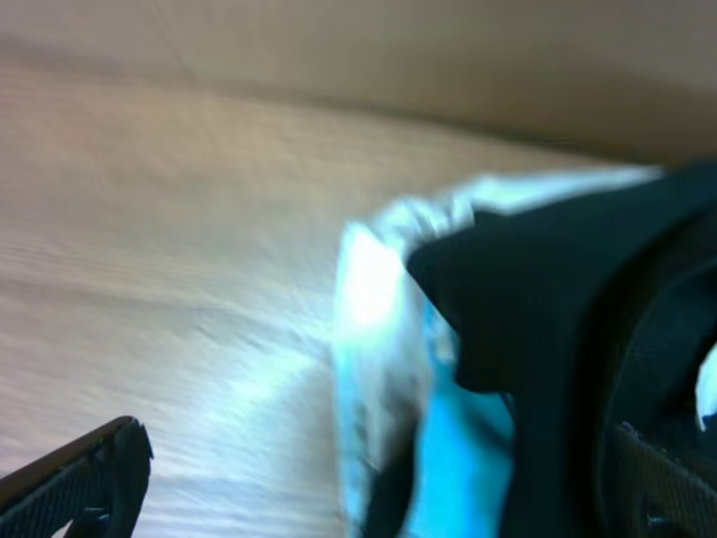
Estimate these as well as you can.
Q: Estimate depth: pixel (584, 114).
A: Roughly 294 mm.
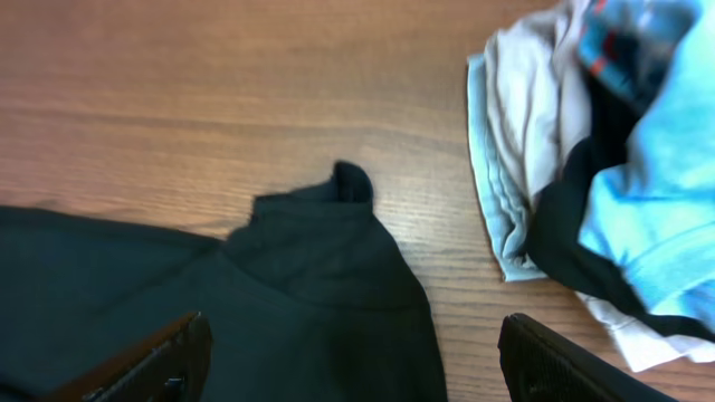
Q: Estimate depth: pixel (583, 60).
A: Roughly 229 mm.
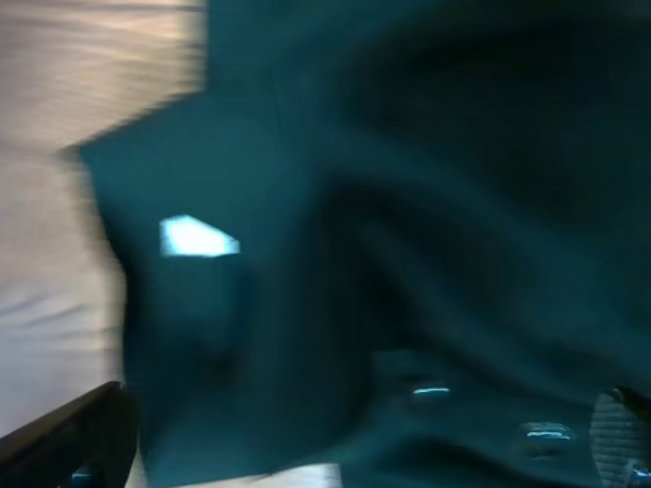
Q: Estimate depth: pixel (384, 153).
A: Roughly 191 mm.
